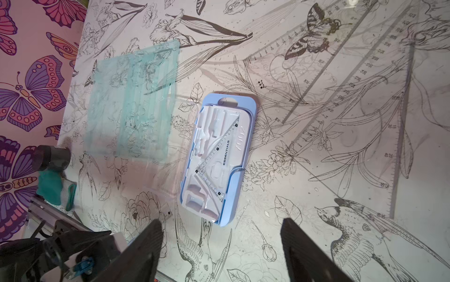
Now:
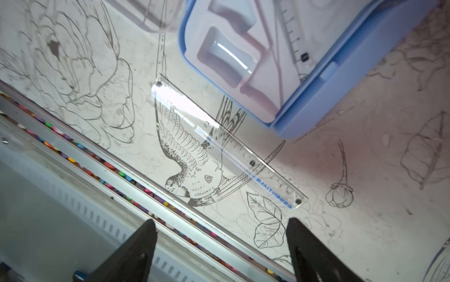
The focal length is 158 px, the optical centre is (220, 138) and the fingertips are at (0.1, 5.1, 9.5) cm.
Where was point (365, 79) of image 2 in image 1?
[245, 192]
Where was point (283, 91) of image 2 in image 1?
[217, 207]
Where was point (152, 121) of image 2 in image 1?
[175, 239]
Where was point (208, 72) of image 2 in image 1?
[189, 209]
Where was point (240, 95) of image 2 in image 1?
[201, 214]
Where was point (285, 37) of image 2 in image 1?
[211, 189]
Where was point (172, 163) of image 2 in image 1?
[186, 263]
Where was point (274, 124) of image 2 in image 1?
[218, 222]
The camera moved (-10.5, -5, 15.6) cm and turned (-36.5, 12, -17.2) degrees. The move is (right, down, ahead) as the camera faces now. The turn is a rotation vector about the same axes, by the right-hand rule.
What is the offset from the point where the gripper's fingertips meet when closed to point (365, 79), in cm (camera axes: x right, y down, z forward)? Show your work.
In image 1: (245, 192)
Lens distortion: small
Corrected for the turn = (245, 192) rotated by (36.5, -12, 17.2) degrees = (210, 89)
Disparity in x = 210 − 365 = -155 px
Pixels from centre = 210 − 220 = -10 px
Depth = (focal length × move right − pixels from centre × move ahead) ÷ disparity = (158 × (-10.5) − (-10) × 15.6) ÷ (-155) = (-1659 − (-156)) ÷ (-155) = -1503 ÷ (-155) = 9.7 cm
Right of the camera ≈ 8.9 cm
Down from the camera ≈ -3.3 cm
From the fingertips = (right, down, depth) − fingertips = (8.9, -3.3, 9.7) − (0.1, 5.1, 9.5) = (8.8, -8.4, 0.2) cm
Between the fingers? no
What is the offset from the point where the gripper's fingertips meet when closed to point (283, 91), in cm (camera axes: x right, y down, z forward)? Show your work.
In image 1: (217, 207)
Lens distortion: small
Corrected for the turn = (217, 207) rotated by (36.5, -12, 17.2) degrees = (179, 94)
Disparity in x = 179 − 283 = -104 px
Pixels from centre = 179 − 220 = -41 px
Depth = (focal length × move right − pixels from centre × move ahead) ÷ disparity = (158 × (-10.5) − (-41) × 15.6) ÷ (-104) = (-1659 − (-639.6)) ÷ (-104) = -1019.4 ÷ (-104) = 9.8 cm
Right of the camera ≈ 3.9 cm
Down from the camera ≈ -2.7 cm
From the fingertips = (right, down, depth) − fingertips = (3.9, -2.7, 9.8) − (0.1, 5.1, 9.5) = (3.8, -7.8, 0.3) cm
Between the fingers? no
